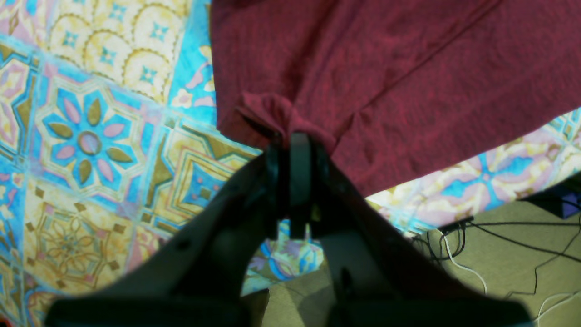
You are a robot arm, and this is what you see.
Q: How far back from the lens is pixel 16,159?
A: It's 186 mm away.
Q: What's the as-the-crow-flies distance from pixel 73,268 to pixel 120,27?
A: The distance is about 194 mm.
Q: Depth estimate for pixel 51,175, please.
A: I'd say 186 mm.
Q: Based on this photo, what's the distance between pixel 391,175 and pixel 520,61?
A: Approximately 105 mm.
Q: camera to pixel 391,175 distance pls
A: It's 158 mm away.
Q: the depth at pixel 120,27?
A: The depth is 162 mm.
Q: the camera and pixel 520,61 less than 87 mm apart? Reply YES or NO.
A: NO
